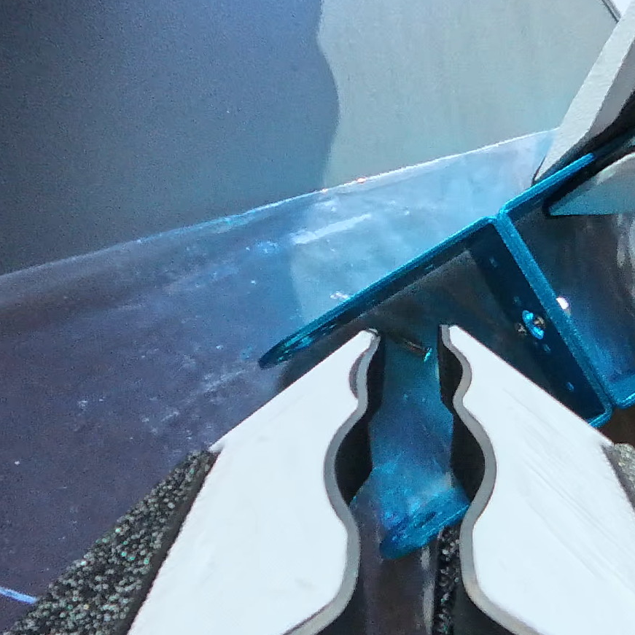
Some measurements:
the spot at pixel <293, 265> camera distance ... 161 mm.
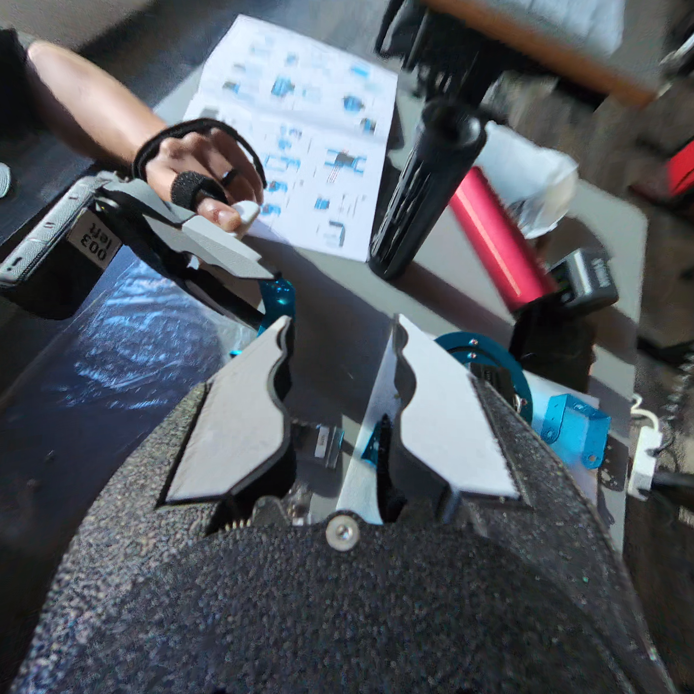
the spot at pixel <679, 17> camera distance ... 2475 mm.
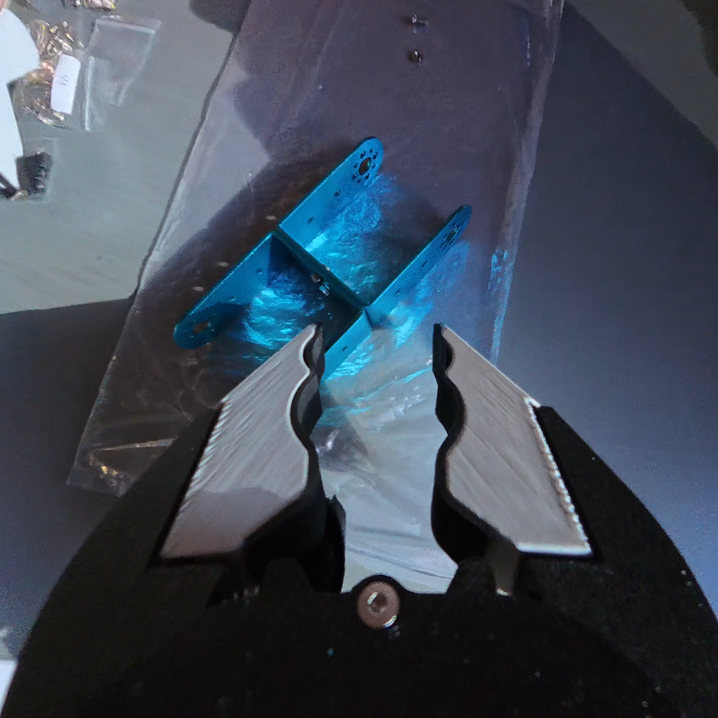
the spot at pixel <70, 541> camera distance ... 172 mm.
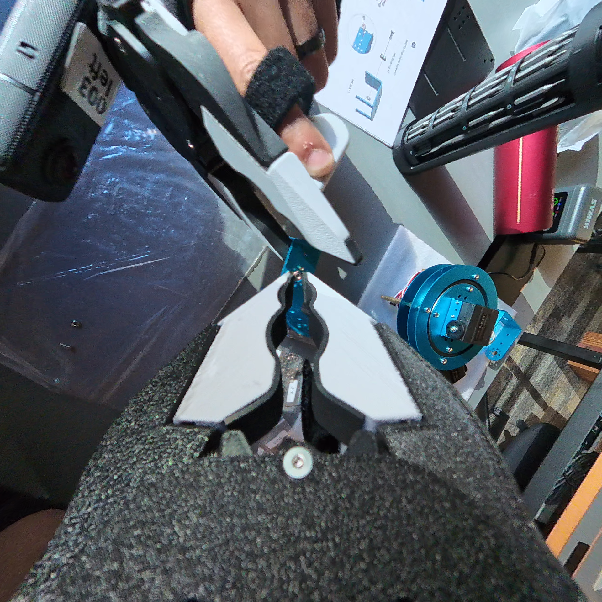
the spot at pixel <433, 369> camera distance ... 78 mm.
